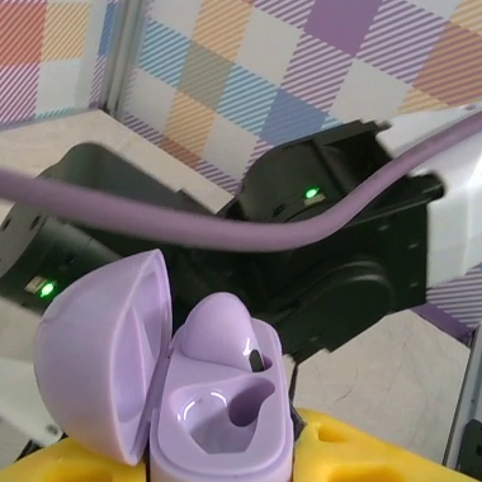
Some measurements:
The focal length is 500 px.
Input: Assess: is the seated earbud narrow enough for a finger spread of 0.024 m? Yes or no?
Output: yes
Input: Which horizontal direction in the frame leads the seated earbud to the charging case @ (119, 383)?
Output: left
